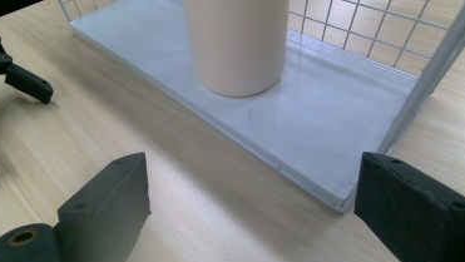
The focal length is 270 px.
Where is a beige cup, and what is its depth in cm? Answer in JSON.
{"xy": [236, 28], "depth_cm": 18.8}
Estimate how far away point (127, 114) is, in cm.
26.1
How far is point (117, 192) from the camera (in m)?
0.075
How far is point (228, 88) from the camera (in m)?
0.232
